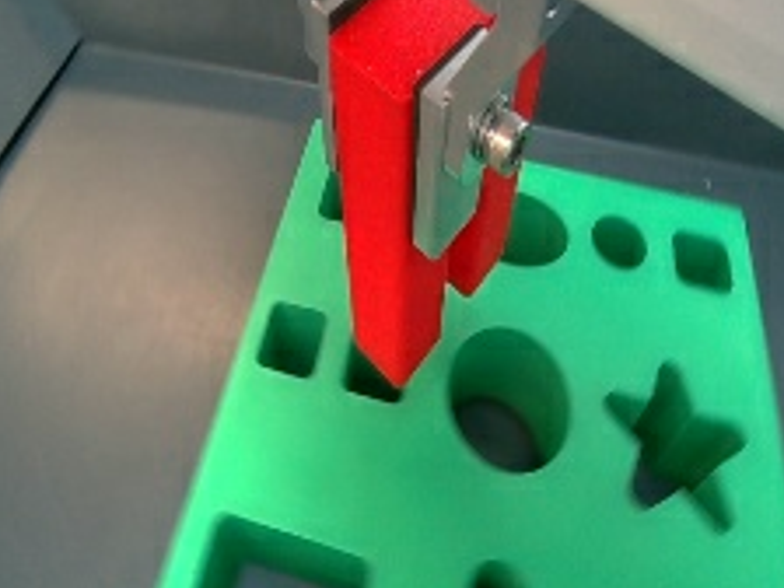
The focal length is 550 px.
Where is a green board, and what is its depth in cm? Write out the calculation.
Position in the image: (586, 477)
Edges: (211, 434), (778, 434)
Apparent size = 778 − 211 = 567 px
Physical size ≈ 23.5 cm
Distance = focal length × physical size ÷ apparent size = 550 × 23.5 ÷ 567 = 22.8 cm
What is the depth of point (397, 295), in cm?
16.2
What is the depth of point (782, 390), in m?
0.289
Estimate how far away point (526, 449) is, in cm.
27.3
